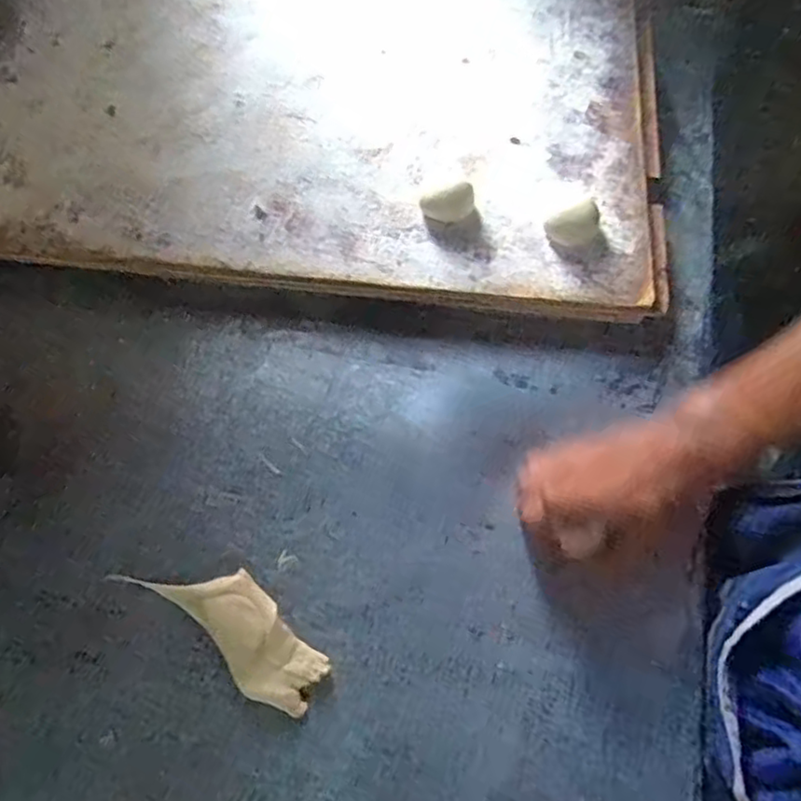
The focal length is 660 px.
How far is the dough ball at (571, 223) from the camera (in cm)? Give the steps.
Endpoints: (543, 225), (599, 224)
Actual span ≈ 4.3 cm
Apparent span = sqrt((599 - 543)^2 + (225 - 224)^2) = 56 px
Depth = focal length * actual span / apparent span = 660 * 4.3 / 56 = 50.7 cm
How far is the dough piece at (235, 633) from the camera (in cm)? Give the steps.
Endpoints: (131, 577), (297, 719)
Actual span ≈ 14.7 cm
Apparent span = sqrt((297 - 131)^2 + (719 - 577)^2) = 218 px
Depth = focal length * actual span / apparent span = 660 * 14.7 / 218 = 44.5 cm
